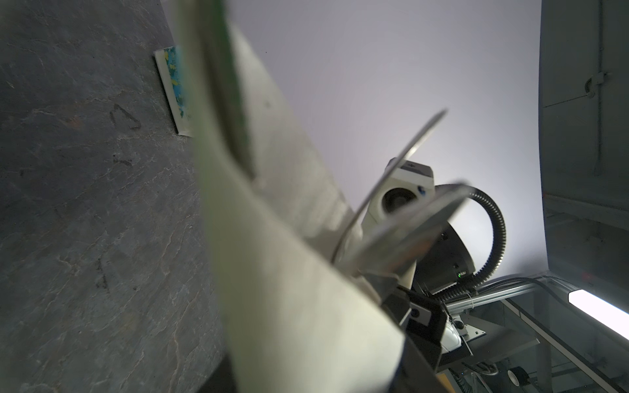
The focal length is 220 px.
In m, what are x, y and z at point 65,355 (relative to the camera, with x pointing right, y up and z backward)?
(-0.211, -0.126, -0.184)

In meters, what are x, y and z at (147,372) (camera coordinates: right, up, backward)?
(-0.193, -0.189, -0.250)

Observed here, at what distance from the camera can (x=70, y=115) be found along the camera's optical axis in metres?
0.235

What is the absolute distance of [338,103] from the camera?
0.613 metres

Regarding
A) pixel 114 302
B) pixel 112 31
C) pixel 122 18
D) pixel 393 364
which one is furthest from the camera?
pixel 122 18

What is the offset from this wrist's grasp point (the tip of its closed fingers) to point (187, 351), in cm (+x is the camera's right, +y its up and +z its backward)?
(-18.5, -15.9, -21.9)

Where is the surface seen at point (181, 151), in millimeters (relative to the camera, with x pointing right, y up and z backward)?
(-259, 74, -417)

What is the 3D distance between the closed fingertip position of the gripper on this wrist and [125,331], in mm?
265

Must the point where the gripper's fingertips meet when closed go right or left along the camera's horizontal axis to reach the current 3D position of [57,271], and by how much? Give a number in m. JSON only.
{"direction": "left", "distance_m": 0.227}

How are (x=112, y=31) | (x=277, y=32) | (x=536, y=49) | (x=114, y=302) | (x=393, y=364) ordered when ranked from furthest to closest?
(x=536, y=49) > (x=277, y=32) > (x=112, y=31) > (x=114, y=302) > (x=393, y=364)

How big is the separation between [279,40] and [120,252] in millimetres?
553

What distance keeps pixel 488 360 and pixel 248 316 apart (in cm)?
79.4

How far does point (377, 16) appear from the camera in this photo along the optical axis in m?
0.569

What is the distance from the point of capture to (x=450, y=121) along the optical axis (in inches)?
25.08

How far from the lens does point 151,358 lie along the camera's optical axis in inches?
10.16

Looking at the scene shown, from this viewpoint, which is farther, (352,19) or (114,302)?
(352,19)

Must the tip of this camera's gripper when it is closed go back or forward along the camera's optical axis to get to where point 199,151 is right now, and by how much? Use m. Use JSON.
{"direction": "back", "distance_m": 0.044}

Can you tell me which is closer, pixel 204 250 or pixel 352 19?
pixel 204 250

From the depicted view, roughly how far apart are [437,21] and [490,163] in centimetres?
40.8

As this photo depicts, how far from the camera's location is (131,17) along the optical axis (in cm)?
37.0

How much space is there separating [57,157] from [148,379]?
239 mm

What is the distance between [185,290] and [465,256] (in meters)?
0.375

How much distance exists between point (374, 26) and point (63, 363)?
75.3 cm

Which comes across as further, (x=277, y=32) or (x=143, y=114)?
(x=277, y=32)

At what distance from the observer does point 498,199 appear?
696 millimetres

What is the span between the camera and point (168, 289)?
307 mm

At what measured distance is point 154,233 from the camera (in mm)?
307
